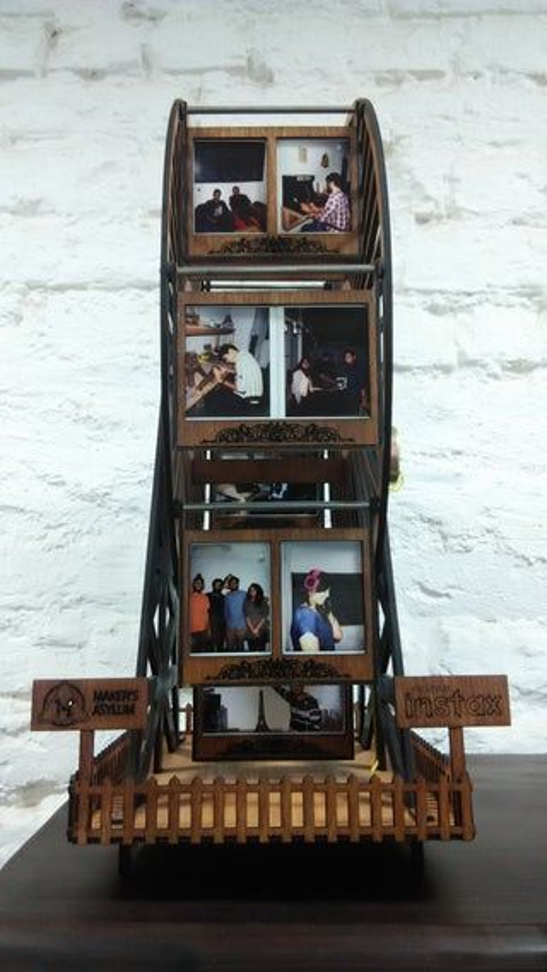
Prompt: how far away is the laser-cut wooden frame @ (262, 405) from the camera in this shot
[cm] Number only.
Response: 80.3

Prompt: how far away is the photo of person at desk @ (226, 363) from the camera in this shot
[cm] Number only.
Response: 80.8

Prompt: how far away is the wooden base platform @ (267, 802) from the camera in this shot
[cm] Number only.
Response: 70.5

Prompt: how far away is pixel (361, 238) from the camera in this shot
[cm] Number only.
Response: 87.5

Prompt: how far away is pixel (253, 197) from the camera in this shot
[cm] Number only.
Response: 87.4

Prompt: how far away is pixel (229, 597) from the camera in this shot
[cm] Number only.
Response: 80.4

